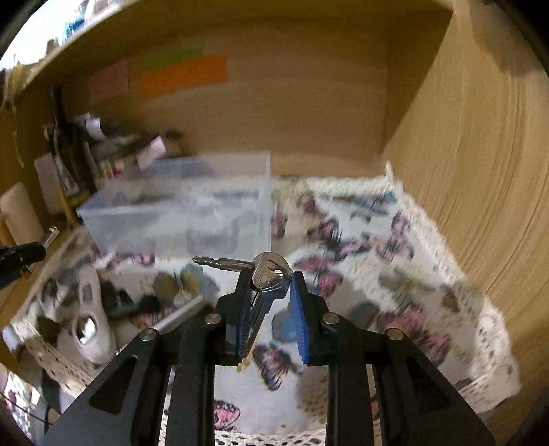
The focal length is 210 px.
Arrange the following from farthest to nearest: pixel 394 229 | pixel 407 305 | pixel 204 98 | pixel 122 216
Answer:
pixel 204 98 → pixel 394 229 → pixel 122 216 → pixel 407 305

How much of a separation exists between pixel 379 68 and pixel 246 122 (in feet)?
0.979

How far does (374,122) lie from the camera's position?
35.8 centimetres

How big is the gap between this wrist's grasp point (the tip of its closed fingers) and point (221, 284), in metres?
0.096

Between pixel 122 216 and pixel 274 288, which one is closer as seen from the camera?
pixel 274 288

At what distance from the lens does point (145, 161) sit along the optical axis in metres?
0.355

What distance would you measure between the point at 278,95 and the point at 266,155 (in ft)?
0.475

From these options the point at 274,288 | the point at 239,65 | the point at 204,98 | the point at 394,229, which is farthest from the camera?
the point at 204,98

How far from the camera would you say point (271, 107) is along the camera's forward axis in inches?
14.35

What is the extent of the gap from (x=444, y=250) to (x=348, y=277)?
13.8 centimetres

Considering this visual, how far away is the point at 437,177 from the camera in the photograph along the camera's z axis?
0.211m

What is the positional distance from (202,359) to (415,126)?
0.371 metres

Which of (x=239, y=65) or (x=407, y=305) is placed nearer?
(x=407, y=305)

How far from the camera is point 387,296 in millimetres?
162

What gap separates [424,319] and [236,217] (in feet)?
0.683

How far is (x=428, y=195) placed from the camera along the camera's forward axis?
0.236 metres

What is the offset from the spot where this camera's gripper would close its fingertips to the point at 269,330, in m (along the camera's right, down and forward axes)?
(-0.001, 0.052, 0.038)

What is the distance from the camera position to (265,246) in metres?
0.221

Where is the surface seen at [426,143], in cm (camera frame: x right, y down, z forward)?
(22.6, -12.1, 22.5)

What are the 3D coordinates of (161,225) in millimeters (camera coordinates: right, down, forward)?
(-117, -3, 207)

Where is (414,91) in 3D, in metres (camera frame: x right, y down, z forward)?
(0.228, -0.215, 0.222)

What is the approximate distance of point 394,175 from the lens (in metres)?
0.336

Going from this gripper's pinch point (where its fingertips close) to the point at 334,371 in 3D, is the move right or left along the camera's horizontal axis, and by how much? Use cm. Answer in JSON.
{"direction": "right", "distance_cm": 1.8}

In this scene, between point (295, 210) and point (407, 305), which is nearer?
point (407, 305)

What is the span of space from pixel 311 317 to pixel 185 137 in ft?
1.464

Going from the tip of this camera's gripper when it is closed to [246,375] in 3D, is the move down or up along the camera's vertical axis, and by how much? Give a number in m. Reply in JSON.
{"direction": "down", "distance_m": 0.077}

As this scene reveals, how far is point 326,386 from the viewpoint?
121 mm
